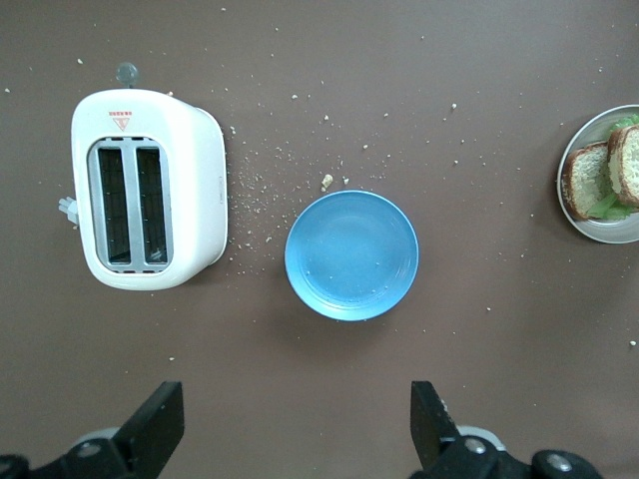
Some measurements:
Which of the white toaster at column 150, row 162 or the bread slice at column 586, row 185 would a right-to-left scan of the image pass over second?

The white toaster

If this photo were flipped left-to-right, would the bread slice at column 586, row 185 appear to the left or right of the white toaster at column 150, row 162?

Left

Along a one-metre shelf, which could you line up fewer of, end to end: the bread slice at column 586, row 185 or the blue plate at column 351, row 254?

The blue plate

